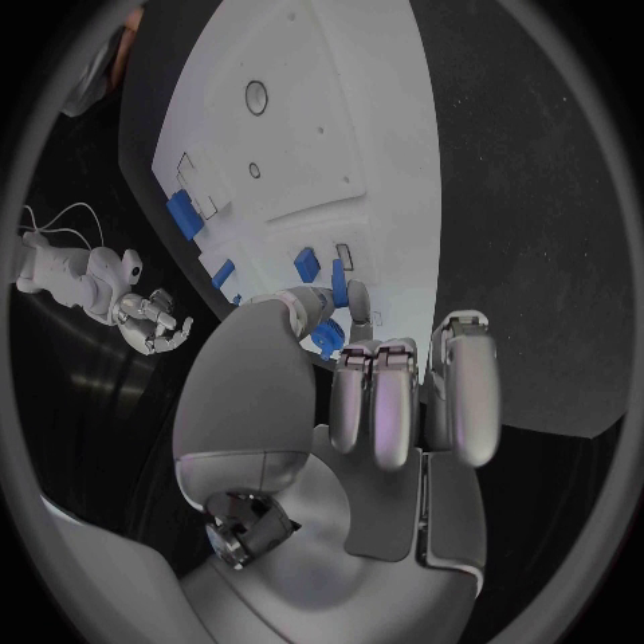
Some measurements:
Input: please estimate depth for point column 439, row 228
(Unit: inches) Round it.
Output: about 4 in
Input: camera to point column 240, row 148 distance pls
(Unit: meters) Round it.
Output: about 0.12 m
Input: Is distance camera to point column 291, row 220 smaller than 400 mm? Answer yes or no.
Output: yes
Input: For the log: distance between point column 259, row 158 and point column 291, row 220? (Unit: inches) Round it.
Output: about 2 in
